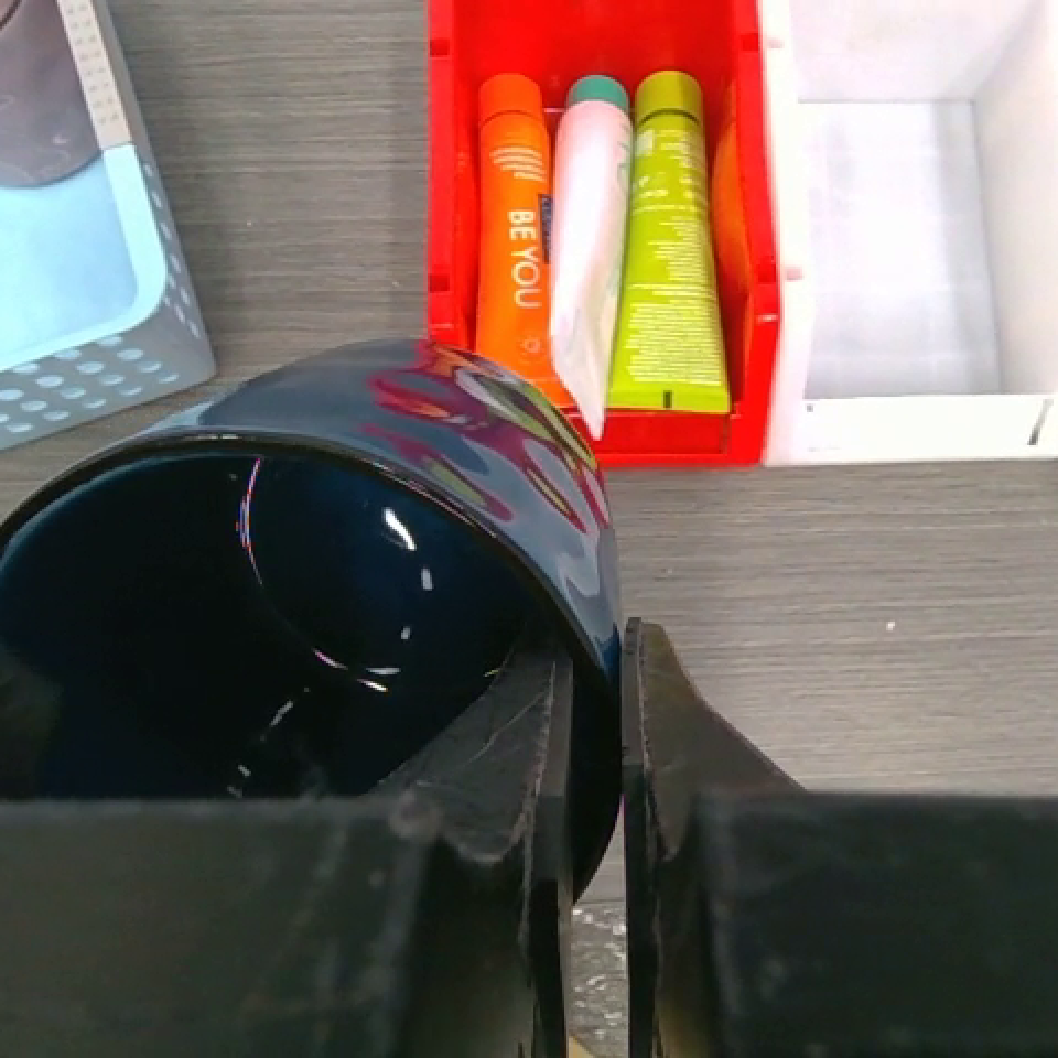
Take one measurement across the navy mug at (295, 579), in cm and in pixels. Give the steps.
True size ~ 8.0 cm
Edges: (0, 527), (619, 637)
Size in pixels = sqrt((619 - 0)**2 + (637 - 527)**2) = 629 px
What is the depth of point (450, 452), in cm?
12.5
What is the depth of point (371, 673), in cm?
18.6
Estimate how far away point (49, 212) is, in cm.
40.3
